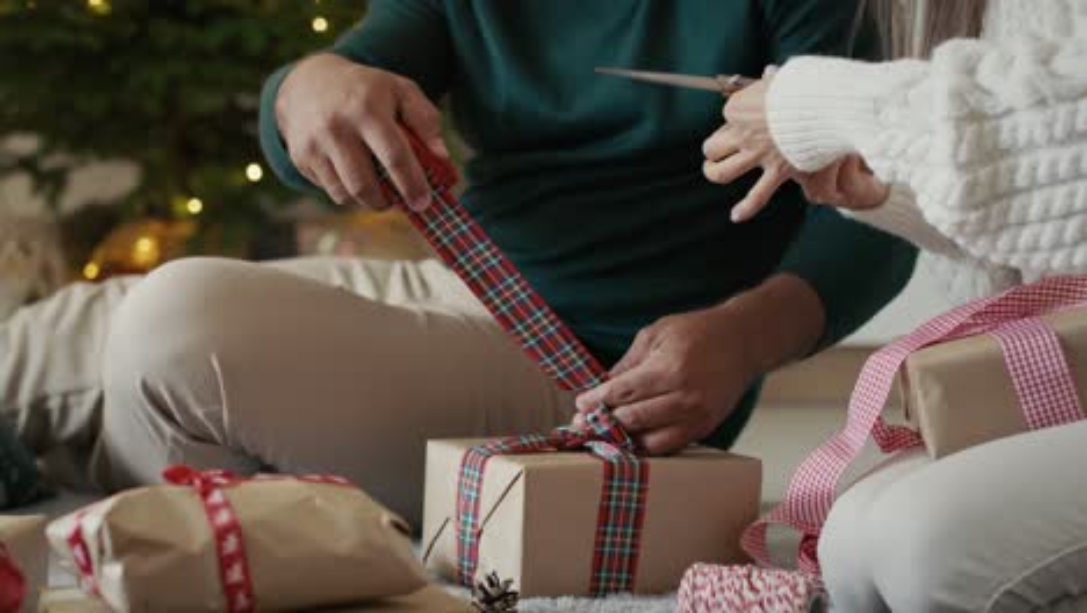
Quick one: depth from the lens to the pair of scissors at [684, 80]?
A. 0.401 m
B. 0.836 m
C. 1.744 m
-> C.
